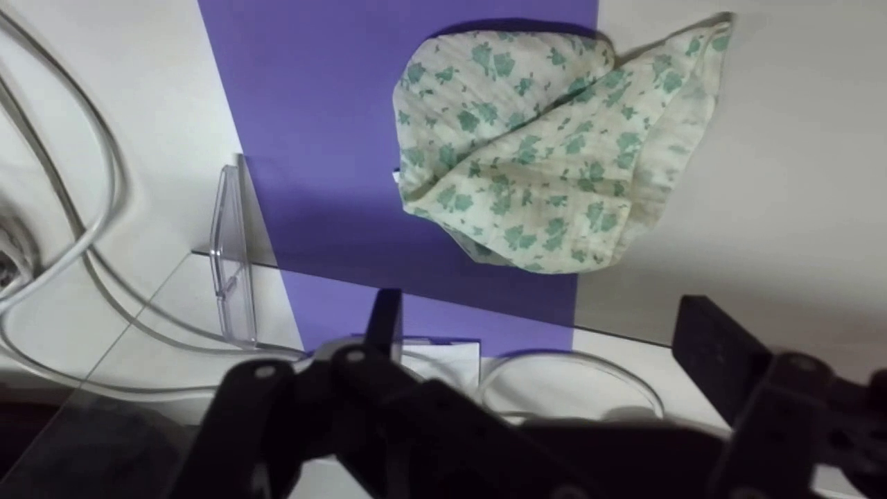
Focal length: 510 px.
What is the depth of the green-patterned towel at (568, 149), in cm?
35.4
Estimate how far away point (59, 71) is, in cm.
36.6
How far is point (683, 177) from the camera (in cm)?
37.3
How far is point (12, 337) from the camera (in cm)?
52.6
